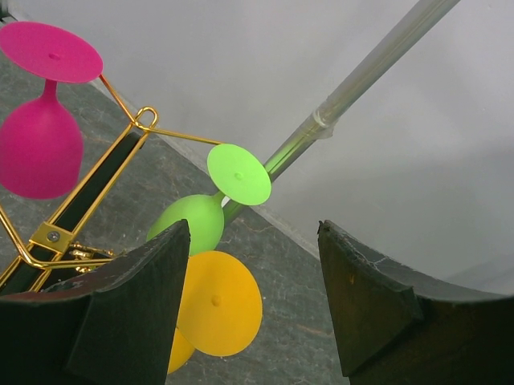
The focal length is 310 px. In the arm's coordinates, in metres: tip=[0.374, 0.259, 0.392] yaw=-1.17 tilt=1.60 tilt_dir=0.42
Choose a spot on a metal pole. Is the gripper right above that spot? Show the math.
Metal pole: pixel (427, 12)
Where the gripper would land: (110, 376)
Offset right in the picture ≈ 0.081 m
Offset up in the picture ≈ 0.145 m
Picture right, in the arm's axes = (cos(yaw), sin(yaw)) = (cos(-1.17), sin(-1.17)) = (0.390, -0.921)
Picture up, in the arm's axes = (-sin(yaw), cos(yaw)) = (0.921, 0.390)
Move = offset right × picture right + offset up × picture up = 0.081 × (0.390, -0.921) + 0.145 × (0.921, 0.390) = (0.165, -0.018) m
Goal = tip + move = (0.374, 0.259) + (0.165, -0.018) = (0.539, 0.241) m
Distance to move = √(0.165² + (-0.018)²) = 0.166 m
Lined up (within 0.02 m)? 0.166 ≥ 0.02, so no
